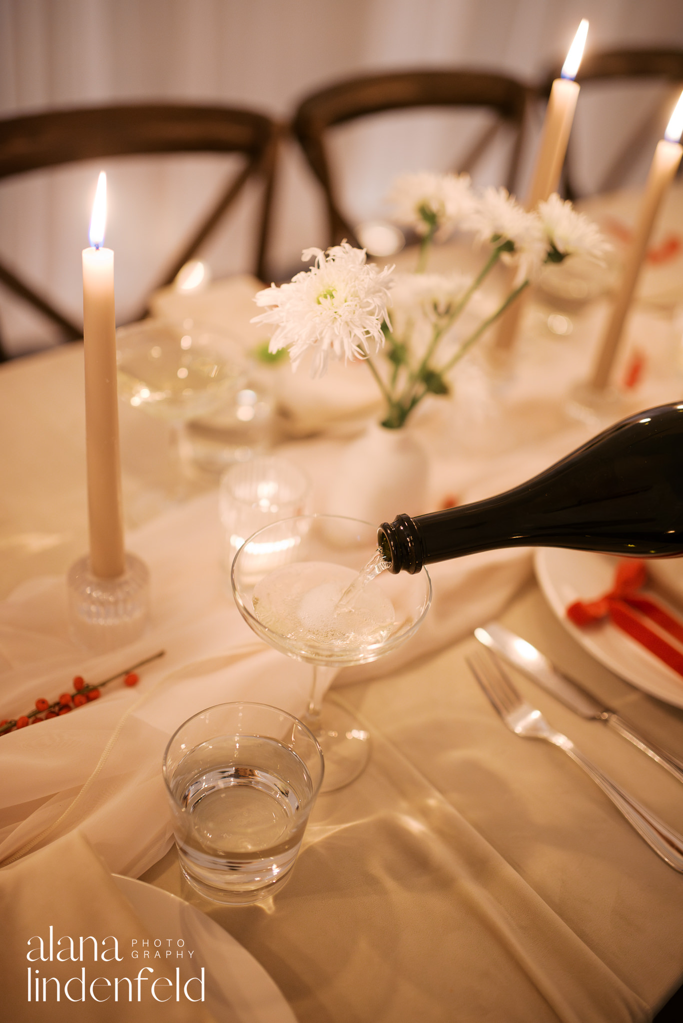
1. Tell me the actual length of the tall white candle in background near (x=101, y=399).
Best guess, 24.1 centimetres.
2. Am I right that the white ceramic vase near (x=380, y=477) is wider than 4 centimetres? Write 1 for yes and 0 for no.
1
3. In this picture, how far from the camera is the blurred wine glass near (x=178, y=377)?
Estimated at 82.5 centimetres.
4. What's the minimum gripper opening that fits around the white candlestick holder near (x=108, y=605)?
5.8 centimetres wide.
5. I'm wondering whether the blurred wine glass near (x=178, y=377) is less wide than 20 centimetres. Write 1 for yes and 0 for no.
1
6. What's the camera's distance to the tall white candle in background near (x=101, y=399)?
63.2 centimetres or so.
